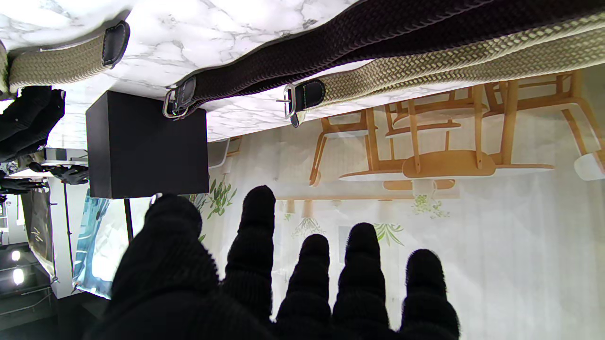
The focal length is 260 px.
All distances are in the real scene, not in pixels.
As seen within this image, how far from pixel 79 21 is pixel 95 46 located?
2.5cm

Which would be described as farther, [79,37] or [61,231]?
[61,231]

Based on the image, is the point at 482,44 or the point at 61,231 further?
the point at 61,231

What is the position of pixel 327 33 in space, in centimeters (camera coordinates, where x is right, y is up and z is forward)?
(2.5, 12.0, 20.9)

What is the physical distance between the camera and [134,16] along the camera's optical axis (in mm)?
195

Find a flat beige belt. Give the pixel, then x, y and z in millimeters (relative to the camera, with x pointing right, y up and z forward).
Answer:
[449,65], at (138, 104, 232)

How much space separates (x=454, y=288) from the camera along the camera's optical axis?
53.4 cm

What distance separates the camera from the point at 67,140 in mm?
684

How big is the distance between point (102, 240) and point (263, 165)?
183.6cm

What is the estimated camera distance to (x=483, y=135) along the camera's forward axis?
1.771 feet

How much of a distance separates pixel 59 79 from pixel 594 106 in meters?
0.81

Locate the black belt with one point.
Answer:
[377, 32]

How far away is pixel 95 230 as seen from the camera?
80.77 inches

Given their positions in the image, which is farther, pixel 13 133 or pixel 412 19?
pixel 13 133

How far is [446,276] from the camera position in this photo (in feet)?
1.78

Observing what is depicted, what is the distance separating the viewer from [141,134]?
369 millimetres

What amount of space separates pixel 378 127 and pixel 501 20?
0.48 m

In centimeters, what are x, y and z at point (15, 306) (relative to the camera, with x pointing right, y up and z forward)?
(-442.8, -198.0, 394.6)

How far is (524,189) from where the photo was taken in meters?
0.50
